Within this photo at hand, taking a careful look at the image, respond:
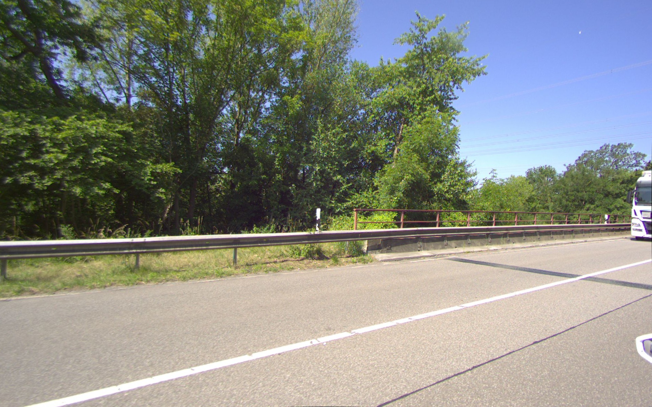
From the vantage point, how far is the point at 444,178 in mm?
16749

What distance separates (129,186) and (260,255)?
714cm

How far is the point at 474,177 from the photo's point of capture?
2009 centimetres

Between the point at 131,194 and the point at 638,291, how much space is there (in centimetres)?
1573

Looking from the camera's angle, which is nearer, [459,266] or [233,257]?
[233,257]

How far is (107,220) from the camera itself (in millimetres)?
13118

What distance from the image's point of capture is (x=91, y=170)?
9.74m

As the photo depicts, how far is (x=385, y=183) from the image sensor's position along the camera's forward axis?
18.0m

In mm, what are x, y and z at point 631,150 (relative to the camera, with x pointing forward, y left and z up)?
(48506, -43953, 7757)

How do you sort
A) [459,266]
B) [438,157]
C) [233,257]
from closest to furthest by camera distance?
[233,257] < [459,266] < [438,157]

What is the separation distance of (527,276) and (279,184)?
1247 cm

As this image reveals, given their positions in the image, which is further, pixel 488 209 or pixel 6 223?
pixel 488 209

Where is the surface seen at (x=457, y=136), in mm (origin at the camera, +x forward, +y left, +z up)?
(17386, -6737, 3479)

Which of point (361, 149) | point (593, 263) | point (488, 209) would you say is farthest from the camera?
point (361, 149)

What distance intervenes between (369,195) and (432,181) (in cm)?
344

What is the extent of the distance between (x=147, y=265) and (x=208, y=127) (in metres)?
11.2

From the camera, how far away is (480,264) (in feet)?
29.0

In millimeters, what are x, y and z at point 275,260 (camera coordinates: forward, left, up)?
(8272, 1315, -1307)

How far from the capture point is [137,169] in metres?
11.9

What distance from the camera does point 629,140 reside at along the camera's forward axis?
48.8 metres

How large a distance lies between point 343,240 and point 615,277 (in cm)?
639

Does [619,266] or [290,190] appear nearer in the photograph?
[619,266]

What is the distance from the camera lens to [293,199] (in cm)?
1782
